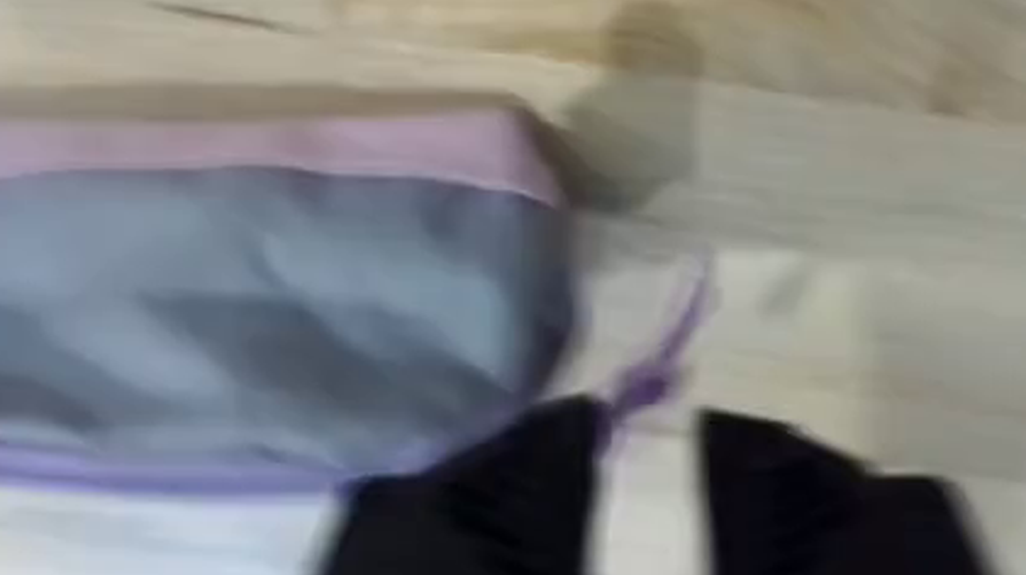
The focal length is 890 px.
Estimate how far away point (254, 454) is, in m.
0.203
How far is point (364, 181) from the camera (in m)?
0.216
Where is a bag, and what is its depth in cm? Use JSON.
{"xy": [218, 291], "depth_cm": 20.7}
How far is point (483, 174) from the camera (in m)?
0.222
